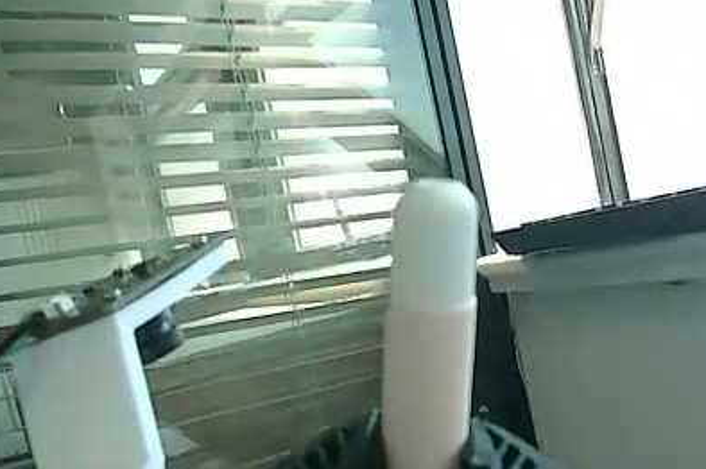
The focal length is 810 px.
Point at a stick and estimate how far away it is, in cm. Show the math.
Position in the image: (432, 323)
Edge pixels: (385, 444), (462, 448)
Size in the image = √((462 − 385)² + (448 − 444)²) = 77 px
Actual size ≈ 1.1 cm
Depth = focal length × actual size ÷ size in the image = 810 × 1.1 ÷ 77 = 11.6 cm
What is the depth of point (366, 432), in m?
0.119
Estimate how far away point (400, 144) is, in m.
0.758
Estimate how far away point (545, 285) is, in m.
0.664
